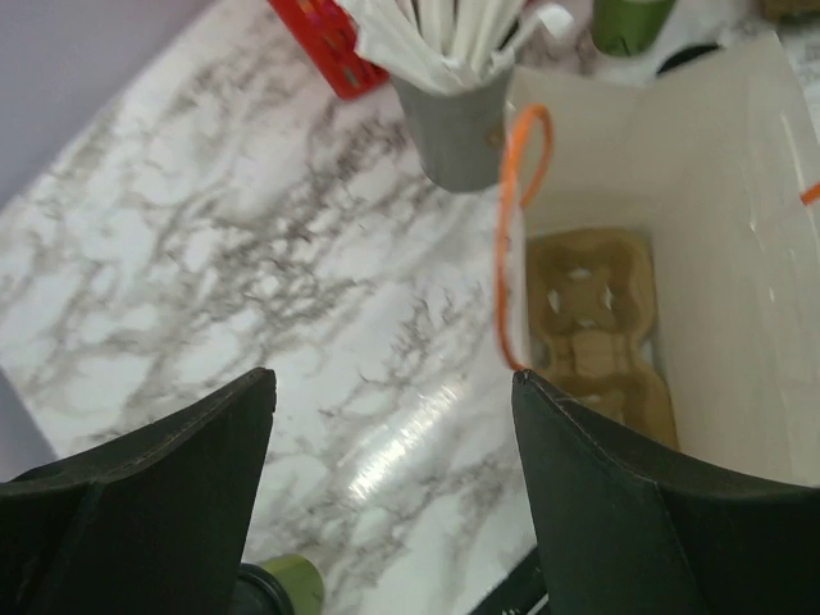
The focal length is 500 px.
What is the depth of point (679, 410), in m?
0.390
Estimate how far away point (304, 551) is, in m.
0.464
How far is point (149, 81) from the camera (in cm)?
62.8
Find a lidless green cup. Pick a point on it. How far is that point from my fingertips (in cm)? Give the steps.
Where the fingertips would meet: at (391, 377), depth ~ 14.9 cm
Lidless green cup: at (628, 26), depth ~ 45.3 cm
Forward = object depth - fingertip depth = 45.3 - 14.9 = 30.4 cm
Right of the fingertips ~ 20.3 cm
Down from the fingertips ~ -28.1 cm
Total distance = sqrt(forward**2 + right**2 + down**2) = sqrt(30.4**2 + 20.3**2 + (-28.1)**2) = 46.1 cm
